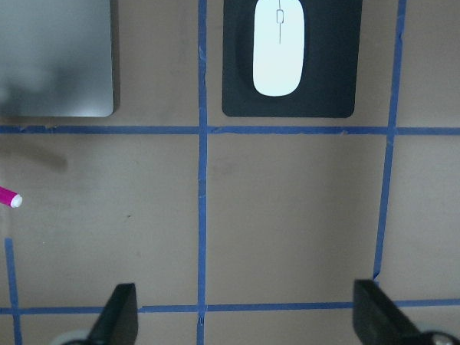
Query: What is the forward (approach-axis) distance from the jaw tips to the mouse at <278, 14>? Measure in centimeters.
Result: Around 26.3 centimeters.
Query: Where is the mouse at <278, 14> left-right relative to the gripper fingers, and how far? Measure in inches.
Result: 2.3 inches to the right.
